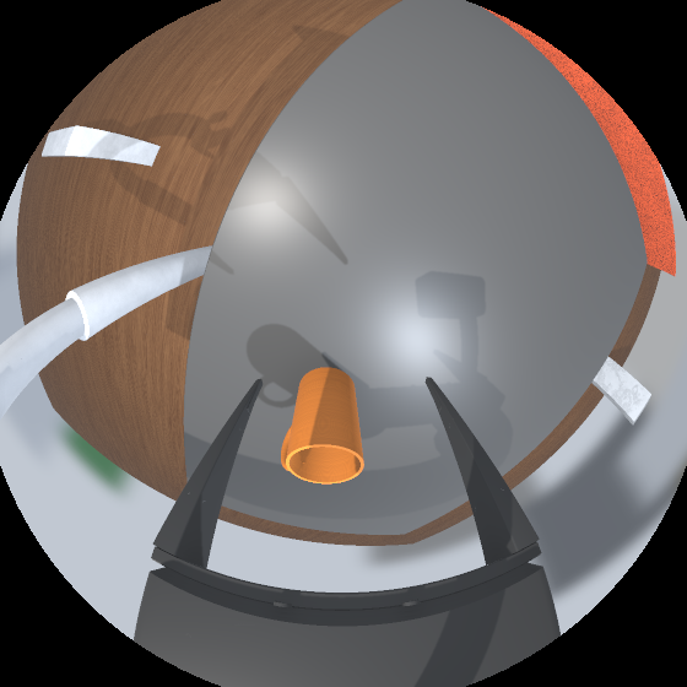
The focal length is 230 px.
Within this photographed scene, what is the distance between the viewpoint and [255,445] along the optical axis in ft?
1.06

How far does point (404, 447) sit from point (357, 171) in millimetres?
376

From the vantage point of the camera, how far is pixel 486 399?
0.30m

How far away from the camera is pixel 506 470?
44.6 cm

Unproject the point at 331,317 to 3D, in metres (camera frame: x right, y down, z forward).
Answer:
(-0.012, -0.027, 0.227)

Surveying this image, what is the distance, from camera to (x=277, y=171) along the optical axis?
157mm

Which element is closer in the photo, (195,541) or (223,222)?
(195,541)

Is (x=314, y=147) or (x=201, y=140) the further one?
(x=201, y=140)

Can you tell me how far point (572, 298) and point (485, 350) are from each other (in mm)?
194

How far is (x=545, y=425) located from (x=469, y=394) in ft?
1.09

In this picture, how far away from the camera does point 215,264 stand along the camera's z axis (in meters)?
0.19

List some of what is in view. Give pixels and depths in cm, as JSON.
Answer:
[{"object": "mug", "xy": [324, 427], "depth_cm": 17.6}]

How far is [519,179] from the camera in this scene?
15.2 cm

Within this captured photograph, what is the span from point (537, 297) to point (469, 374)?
0.15m

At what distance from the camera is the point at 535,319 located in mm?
235

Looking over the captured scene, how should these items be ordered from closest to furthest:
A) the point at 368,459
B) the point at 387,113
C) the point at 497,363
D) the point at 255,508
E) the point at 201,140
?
the point at 387,113 → the point at 497,363 → the point at 368,459 → the point at 255,508 → the point at 201,140

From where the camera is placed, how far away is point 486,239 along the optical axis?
0.623 feet

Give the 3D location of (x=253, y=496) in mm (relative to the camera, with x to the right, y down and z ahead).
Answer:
(-214, 362, 423)
